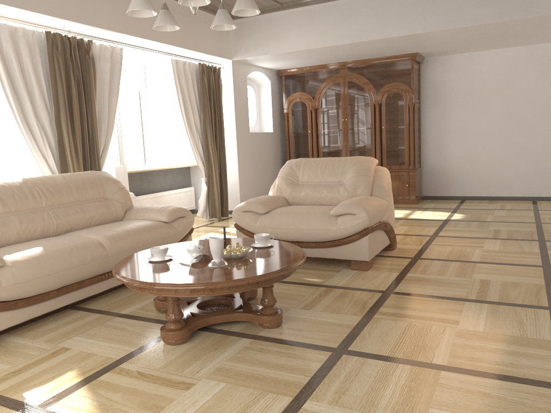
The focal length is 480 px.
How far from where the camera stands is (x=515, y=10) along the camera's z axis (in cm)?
531

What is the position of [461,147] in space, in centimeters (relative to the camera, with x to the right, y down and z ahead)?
(298, -95, 762)

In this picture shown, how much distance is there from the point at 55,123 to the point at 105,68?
952mm

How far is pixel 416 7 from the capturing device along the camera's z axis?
18.9ft

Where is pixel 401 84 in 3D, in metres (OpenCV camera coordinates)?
(1.94, -1.89, 7.35)

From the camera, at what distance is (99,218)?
397cm

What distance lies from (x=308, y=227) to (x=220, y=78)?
148 inches

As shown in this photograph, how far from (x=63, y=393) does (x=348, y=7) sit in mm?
5575

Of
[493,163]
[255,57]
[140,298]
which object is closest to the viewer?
[140,298]

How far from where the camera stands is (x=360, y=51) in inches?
270

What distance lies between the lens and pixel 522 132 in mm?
7204

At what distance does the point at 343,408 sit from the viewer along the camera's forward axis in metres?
1.91

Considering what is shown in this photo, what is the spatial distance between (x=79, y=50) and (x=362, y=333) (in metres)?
3.94

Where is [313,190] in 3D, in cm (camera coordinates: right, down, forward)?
(36, -15, 453)

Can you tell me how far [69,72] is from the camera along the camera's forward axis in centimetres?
461

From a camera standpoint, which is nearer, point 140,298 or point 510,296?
point 510,296

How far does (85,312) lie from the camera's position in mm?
3204

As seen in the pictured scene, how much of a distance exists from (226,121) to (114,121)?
2245 millimetres

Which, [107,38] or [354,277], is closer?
[354,277]

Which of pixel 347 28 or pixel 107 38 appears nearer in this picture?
pixel 107 38

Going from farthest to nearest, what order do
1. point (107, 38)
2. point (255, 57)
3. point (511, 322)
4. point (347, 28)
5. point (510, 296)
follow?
point (255, 57)
point (347, 28)
point (107, 38)
point (510, 296)
point (511, 322)

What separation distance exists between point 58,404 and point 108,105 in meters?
3.82

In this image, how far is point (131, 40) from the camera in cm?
541
